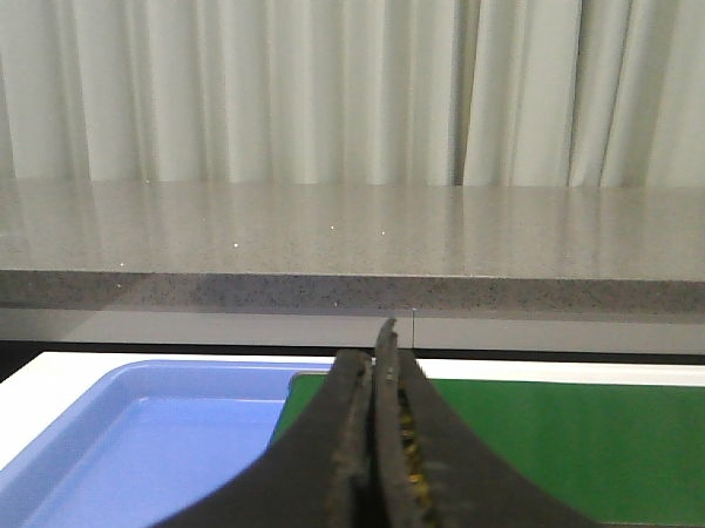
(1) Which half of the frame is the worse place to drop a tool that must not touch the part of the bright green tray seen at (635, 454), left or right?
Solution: right
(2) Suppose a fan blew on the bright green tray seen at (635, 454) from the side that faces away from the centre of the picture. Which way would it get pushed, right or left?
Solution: left
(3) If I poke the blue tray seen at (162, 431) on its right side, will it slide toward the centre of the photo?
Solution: no
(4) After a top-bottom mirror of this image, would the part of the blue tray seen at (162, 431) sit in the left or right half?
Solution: left
